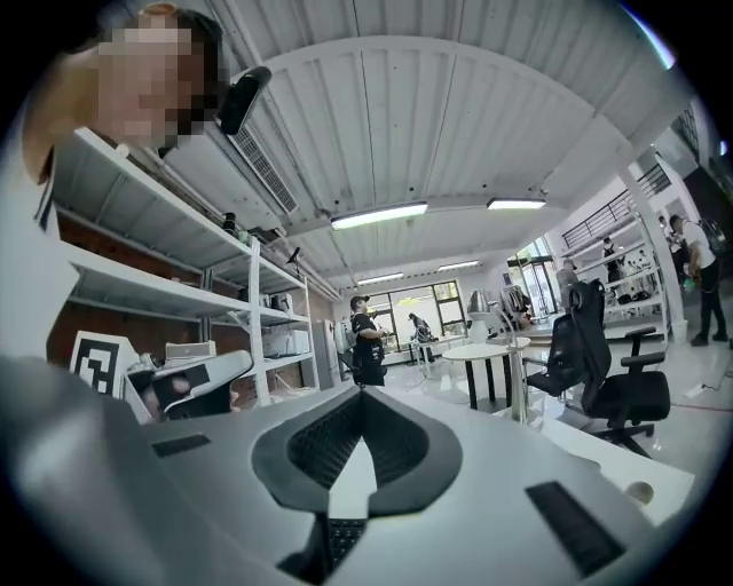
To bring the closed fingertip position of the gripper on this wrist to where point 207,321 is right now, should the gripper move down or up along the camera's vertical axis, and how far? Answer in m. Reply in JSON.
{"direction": "down", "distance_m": 0.130}

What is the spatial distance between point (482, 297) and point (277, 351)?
1.752 metres

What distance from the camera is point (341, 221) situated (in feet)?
6.365

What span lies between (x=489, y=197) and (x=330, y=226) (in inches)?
99.15

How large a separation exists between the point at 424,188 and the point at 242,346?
9.572 ft

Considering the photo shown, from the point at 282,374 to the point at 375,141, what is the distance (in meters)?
3.032

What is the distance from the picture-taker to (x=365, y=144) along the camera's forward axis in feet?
4.505

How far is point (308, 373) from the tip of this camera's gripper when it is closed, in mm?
2937

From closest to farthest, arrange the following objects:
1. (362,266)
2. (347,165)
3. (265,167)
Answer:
(265,167), (347,165), (362,266)

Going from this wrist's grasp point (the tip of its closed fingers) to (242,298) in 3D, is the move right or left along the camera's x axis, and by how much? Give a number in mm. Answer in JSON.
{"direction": "left", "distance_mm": 1017}

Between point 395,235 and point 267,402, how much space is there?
3118 mm

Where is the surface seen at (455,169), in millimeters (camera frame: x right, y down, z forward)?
(1151, -1614, 1722)

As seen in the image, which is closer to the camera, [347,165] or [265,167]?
[265,167]

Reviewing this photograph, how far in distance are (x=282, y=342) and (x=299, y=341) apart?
0.176 m

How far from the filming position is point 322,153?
4.595 feet

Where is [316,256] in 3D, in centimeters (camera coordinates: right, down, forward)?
(-93.3, -86.1, 341.1)

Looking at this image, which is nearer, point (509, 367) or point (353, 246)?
point (509, 367)

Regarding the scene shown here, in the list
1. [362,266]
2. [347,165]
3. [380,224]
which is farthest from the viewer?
[362,266]

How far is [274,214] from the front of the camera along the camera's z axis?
1710 mm

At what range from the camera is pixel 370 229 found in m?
2.832

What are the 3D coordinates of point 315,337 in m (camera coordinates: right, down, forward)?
(-0.769, 0.615, 2.754)

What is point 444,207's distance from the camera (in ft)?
7.159

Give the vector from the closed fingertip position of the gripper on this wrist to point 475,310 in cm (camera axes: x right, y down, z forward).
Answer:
(28.0, -2.6, 27.0)

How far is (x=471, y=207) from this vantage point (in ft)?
7.150

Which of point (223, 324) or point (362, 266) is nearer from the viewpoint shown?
point (223, 324)

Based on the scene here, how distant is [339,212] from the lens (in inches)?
90.83

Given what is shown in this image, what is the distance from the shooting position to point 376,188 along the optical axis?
1966 millimetres
